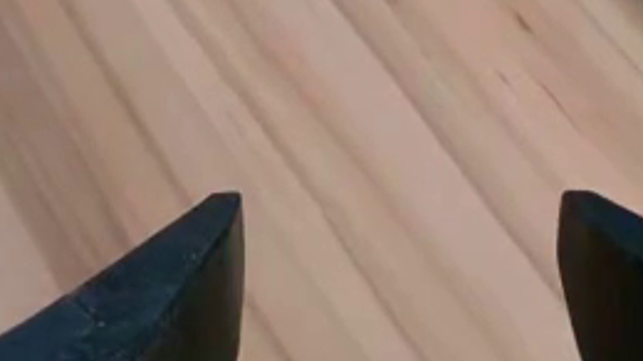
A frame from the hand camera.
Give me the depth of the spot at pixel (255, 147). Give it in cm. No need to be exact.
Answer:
30 cm
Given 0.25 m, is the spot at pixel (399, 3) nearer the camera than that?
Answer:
no
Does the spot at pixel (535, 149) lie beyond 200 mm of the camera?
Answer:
yes
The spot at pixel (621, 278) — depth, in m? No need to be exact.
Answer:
0.09 m
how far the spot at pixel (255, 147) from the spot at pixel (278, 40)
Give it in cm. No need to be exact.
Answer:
5 cm
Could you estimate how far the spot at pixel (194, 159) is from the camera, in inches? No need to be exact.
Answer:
12 in
